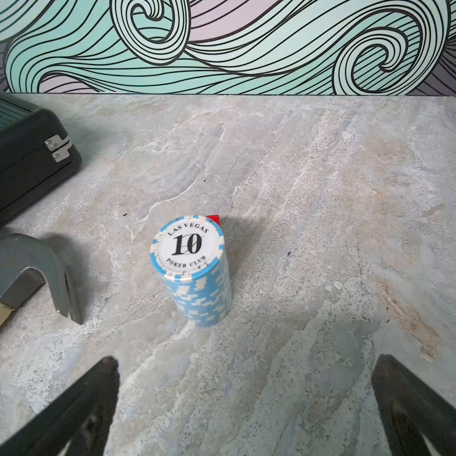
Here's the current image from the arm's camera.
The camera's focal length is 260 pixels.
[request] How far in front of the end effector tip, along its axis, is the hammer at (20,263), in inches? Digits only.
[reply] 4
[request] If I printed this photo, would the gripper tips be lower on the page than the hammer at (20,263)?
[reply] yes
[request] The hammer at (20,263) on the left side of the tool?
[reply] yes
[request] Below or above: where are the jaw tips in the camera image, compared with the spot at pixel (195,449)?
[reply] above
